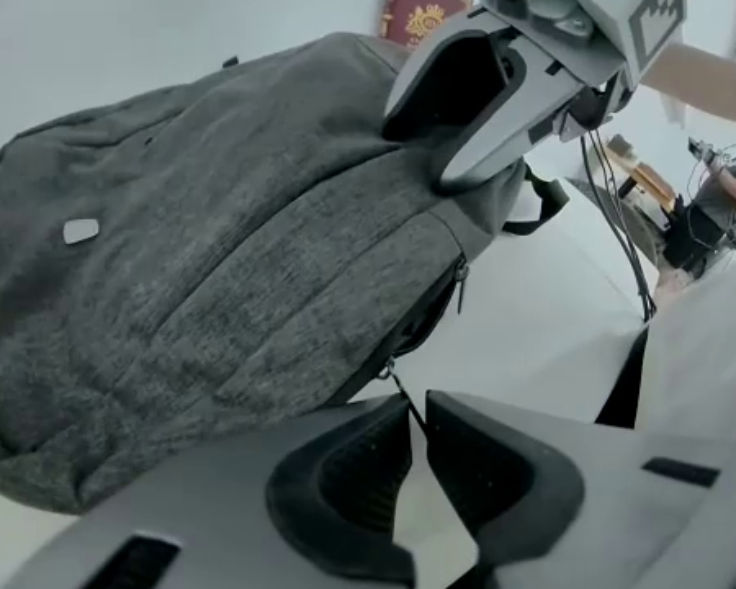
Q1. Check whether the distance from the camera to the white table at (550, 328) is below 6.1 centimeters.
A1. no

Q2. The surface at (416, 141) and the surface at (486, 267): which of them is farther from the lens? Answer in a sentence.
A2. For the surface at (416, 141) versus the surface at (486, 267), the deeper object is the surface at (486, 267).

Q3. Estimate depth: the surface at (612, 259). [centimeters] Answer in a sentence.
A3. Along the camera's viewing axis, the surface at (612, 259) is 21.3 centimeters out.

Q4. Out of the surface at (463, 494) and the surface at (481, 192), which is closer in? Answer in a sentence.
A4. Measured from the camera, the closer of the surface at (463, 494) and the surface at (481, 192) is the surface at (463, 494).

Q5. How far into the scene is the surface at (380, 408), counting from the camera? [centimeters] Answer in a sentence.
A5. The distance between the lens and the surface at (380, 408) is 9.4 centimeters.

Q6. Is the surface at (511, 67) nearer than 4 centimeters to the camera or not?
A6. no

